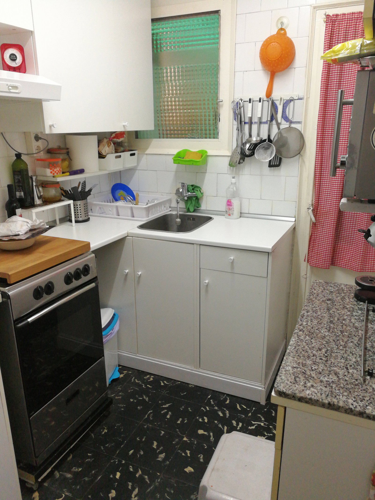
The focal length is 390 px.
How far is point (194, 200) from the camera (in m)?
2.583
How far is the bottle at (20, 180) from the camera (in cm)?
205.9
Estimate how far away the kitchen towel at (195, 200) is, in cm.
262.0
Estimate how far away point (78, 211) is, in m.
2.389
